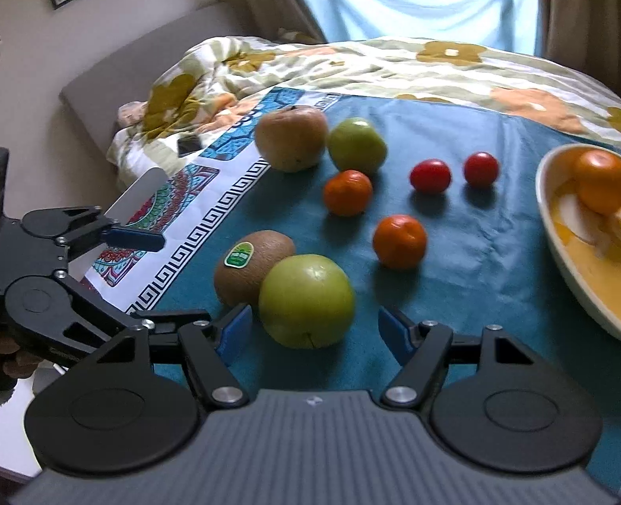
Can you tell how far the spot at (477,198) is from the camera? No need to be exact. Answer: roughly 8 in
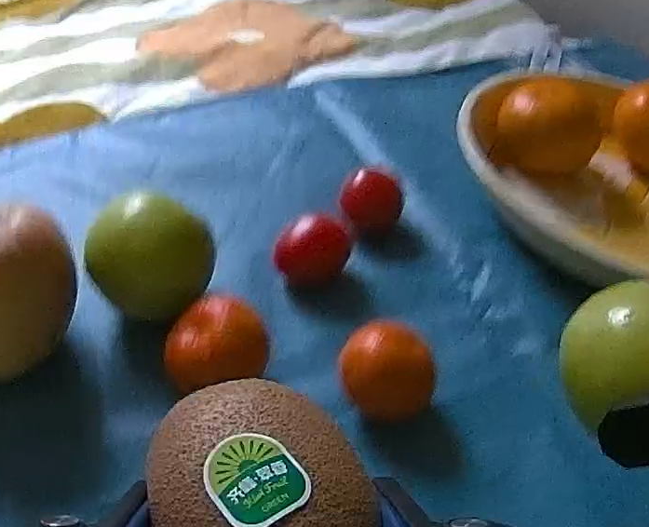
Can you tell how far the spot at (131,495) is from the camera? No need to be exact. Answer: roughly 5 in
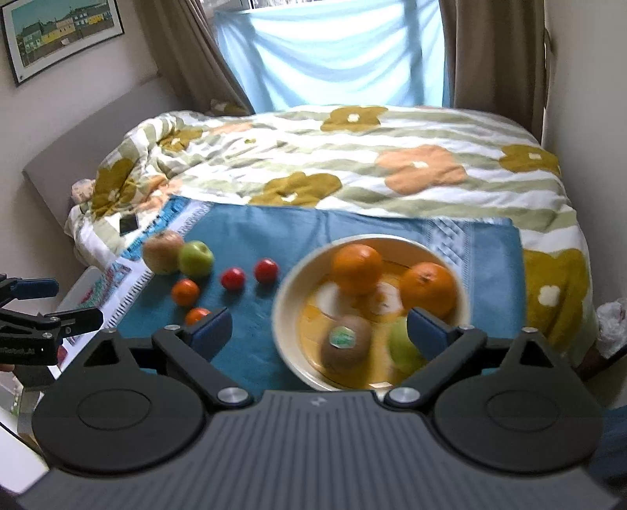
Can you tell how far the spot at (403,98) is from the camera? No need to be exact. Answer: roughly 56 in
